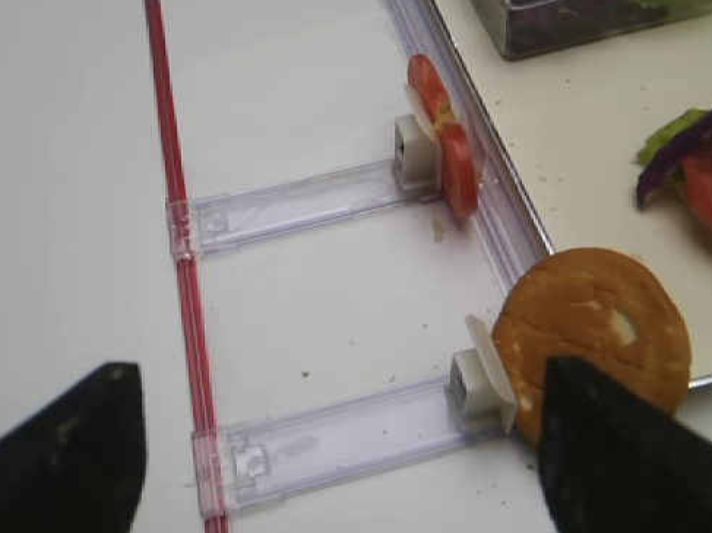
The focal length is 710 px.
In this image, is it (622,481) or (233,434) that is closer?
(622,481)

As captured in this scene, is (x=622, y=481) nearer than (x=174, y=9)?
Yes

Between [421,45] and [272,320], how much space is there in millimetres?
219

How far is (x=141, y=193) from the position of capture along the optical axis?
0.422 meters

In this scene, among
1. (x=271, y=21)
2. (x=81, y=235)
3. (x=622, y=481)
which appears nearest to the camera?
(x=622, y=481)

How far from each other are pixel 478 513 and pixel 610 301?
10.7 centimetres

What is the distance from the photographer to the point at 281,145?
1.427ft

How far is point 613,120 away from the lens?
42.3cm

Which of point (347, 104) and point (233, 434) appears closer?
point (233, 434)

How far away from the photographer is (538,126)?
1.398 ft

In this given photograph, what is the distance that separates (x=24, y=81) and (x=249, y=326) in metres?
0.256

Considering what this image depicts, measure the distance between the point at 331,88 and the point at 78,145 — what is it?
164 millimetres

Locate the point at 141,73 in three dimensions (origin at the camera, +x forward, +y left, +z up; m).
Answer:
(0.477, 0.145, 0.130)

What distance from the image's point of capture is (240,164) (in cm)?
42.9

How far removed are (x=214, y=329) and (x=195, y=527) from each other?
97 mm

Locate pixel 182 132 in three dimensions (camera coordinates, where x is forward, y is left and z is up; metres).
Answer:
(0.446, 0.110, 0.085)

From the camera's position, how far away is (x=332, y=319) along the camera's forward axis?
0.370 m

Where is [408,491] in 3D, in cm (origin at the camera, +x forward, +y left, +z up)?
(32.2, -2.3, -10.0)

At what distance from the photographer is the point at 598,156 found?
16.13 inches

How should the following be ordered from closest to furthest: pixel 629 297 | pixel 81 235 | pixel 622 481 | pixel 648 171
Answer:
1. pixel 622 481
2. pixel 629 297
3. pixel 648 171
4. pixel 81 235

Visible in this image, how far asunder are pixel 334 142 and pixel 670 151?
0.186 m

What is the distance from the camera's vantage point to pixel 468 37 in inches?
18.53

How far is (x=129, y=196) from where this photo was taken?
42.2 centimetres
